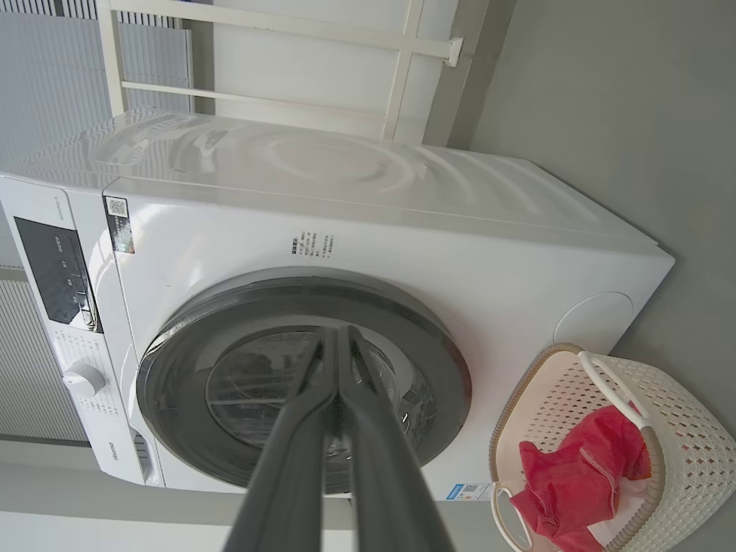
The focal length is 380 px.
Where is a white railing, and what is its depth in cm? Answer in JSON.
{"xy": [402, 41], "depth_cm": 97.8}
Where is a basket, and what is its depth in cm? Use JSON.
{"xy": [576, 380], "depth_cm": 50.2}
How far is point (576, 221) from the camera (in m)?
0.469
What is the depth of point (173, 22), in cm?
102.0
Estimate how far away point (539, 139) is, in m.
0.755
